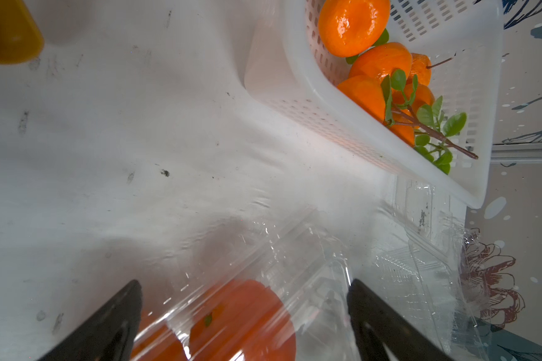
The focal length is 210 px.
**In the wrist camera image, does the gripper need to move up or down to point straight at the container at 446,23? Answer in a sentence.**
Go up to aim at the container at 446,23.

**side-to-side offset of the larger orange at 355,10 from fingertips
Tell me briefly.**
Probably 0.104m to the right.

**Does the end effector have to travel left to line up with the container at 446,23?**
Nope.

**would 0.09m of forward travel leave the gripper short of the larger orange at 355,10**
Yep.

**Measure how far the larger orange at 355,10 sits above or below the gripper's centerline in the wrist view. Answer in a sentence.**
Go 0.125m up.

